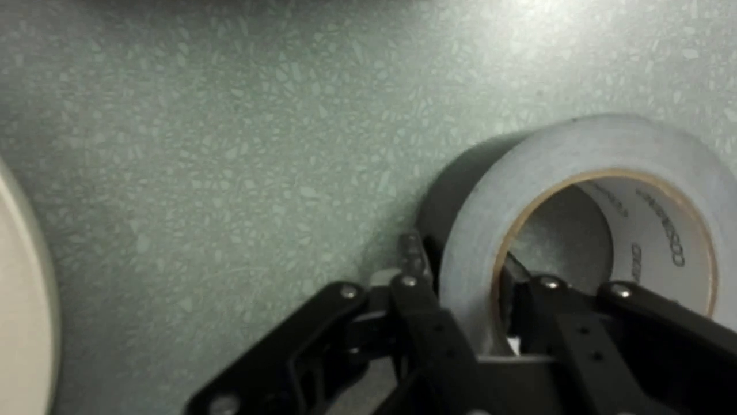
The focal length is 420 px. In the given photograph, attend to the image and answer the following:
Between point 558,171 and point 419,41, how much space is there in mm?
86

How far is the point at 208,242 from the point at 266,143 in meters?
0.052

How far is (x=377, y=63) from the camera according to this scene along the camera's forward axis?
18.3cm

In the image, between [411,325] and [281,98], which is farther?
[281,98]

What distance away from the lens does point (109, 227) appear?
0.186 m

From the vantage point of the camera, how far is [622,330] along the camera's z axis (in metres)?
0.114

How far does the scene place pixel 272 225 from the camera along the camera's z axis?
0.191 metres

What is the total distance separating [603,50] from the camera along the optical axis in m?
0.188

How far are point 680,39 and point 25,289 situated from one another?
0.308 m

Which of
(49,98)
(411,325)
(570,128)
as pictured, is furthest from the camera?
(49,98)

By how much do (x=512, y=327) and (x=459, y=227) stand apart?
0.121ft

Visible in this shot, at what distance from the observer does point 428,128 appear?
0.188m

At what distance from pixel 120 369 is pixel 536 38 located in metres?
0.241

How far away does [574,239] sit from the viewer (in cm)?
19.9

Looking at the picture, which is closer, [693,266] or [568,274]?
[693,266]

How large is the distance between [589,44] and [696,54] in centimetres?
5.0

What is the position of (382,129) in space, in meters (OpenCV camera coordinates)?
(0.005, -0.035, 0.187)

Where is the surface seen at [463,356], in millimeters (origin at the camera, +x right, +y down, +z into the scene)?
(19, 31, 88)

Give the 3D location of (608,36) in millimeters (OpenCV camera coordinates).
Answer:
(105, -77, 187)

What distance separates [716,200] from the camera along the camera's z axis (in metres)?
0.140

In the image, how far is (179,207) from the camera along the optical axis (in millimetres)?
187

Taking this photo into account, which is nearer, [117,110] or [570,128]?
[570,128]

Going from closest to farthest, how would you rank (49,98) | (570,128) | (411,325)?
(411,325)
(570,128)
(49,98)
